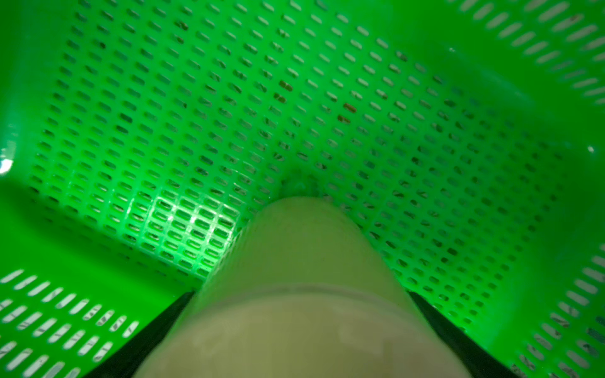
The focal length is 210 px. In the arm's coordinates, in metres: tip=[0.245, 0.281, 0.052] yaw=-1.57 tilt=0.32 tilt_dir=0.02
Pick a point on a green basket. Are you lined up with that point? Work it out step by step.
Green basket: pixel (433, 106)
Spot straight below the gripper: (301, 263)
Offset right in the image ≈ 0.071 m
Offset up in the image ≈ 0.088 m
Image right, in the arm's axes = (cos(yaw), sin(yaw)) = (cos(-1.57), sin(-1.57)) = (0.001, -1.000)
Image up, in the arm's axes = (-sin(yaw), cos(yaw)) = (1.000, 0.001)
Move = offset right * image right + offset up * image up = 0.071 * (0.001, -1.000) + 0.088 * (1.000, 0.001) = (0.088, -0.071) m
Goal = tip + move = (0.245, 0.281) + (0.088, -0.071) = (0.333, 0.210) m
Length of the move = sqrt(0.088^2 + (-0.071)^2) = 0.113 m
Lined up (within 0.02 m)? 0.113 >= 0.02, so no
